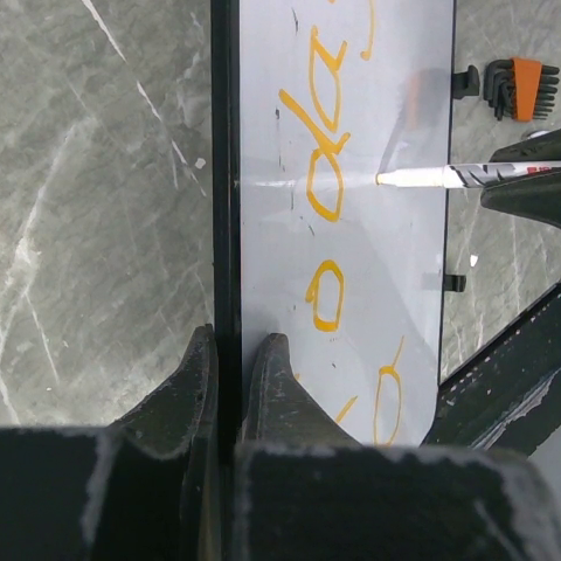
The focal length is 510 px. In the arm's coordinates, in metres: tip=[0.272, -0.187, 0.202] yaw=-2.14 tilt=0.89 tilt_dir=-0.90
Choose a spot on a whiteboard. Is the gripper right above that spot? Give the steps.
Whiteboard: at (346, 59)
Spot straight below the gripper: (149, 293)
Offset right in the picture ≈ 0.046 m
Offset up in the picture ≈ 0.097 m
Picture right, in the arm's axes = (cos(yaw), sin(yaw)) = (cos(-2.14), sin(-2.14)) = (-0.539, -0.842)
Picture up, in the arm's axes = (-sin(yaw), cos(yaw)) = (0.842, -0.539)
Move = offset right · picture right + offset up · picture up = 0.046 · (-0.539, -0.842) + 0.097 · (0.842, -0.539) = (0.057, -0.091) m
New position = tip + move = (0.272, -0.187) + (0.057, -0.091) = (0.329, -0.278) m
Length of the move = √(0.057² + (-0.091)²) = 0.107 m
Lined up (within 0.02 m)? 0.107 ≥ 0.02, so no
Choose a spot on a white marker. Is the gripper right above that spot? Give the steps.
White marker: at (466, 175)
Spot straight below the gripper: (149, 293)
Offset right in the picture ≈ 0.101 m
Offset up in the picture ≈ 0.059 m
Picture right, in the arm's axes = (cos(yaw), sin(yaw)) = (cos(-2.14), sin(-2.14)) = (-0.539, -0.842)
Picture up, in the arm's axes = (-sin(yaw), cos(yaw)) = (0.842, -0.539)
Move = offset right · picture right + offset up · picture up = 0.101 · (-0.539, -0.842) + 0.059 · (0.842, -0.539) = (-0.005, -0.117) m
New position = tip + move = (0.272, -0.187) + (-0.005, -0.117) = (0.267, -0.304) m
Length of the move = √((-0.005)² + (-0.117)²) = 0.117 m
Lined up (within 0.02 m)? 0.117 ≥ 0.02, so no
